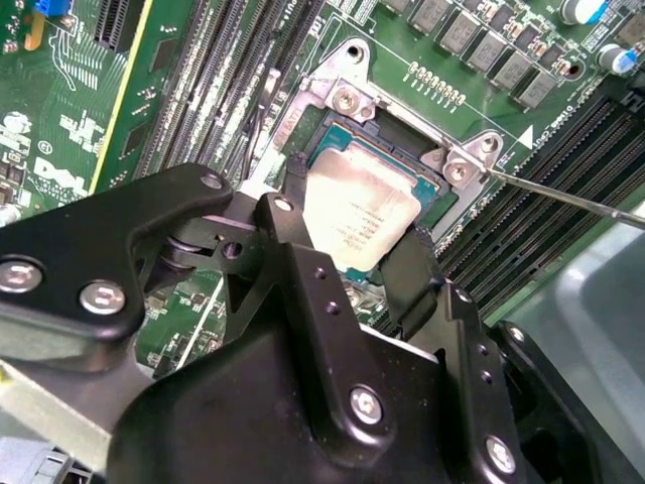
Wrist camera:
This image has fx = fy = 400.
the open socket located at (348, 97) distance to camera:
5.1 inches
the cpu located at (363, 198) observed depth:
5.6 inches
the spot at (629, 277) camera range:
5.7 inches
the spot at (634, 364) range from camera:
5.0 inches
